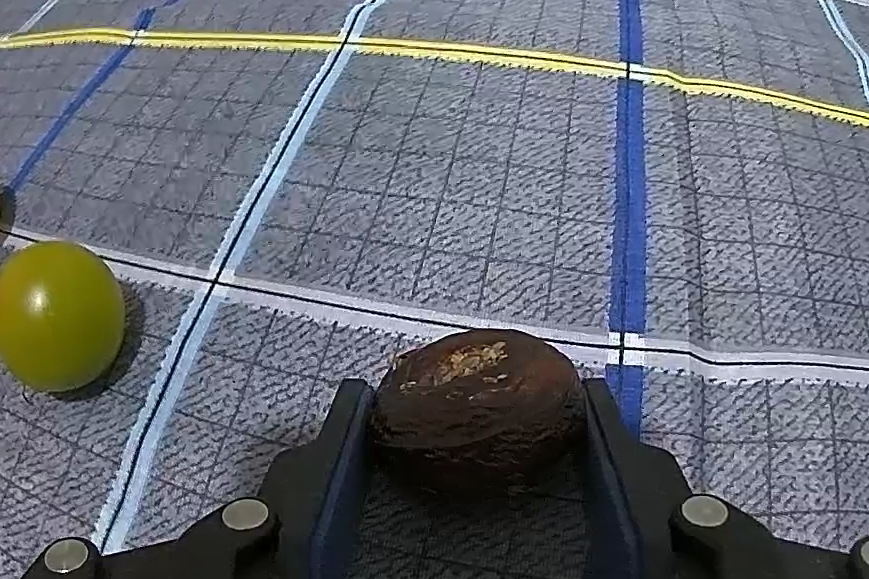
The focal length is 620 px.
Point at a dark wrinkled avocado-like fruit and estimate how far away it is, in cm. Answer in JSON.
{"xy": [473, 415], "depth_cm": 10.1}
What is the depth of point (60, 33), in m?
0.251
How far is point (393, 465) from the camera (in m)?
0.105
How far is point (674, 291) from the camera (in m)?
0.148
